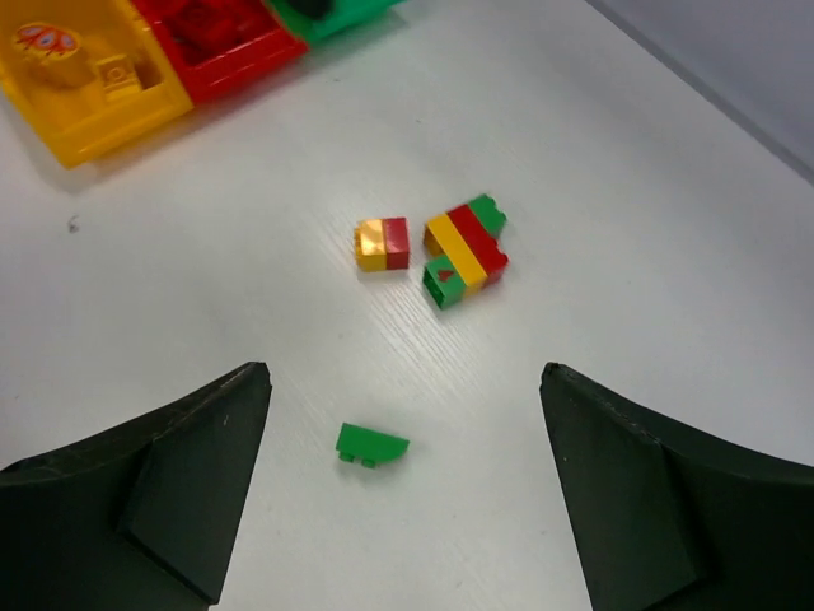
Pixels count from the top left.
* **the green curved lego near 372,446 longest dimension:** 4.3cm
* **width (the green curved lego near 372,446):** 2.4cm
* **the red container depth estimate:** 44.3cm
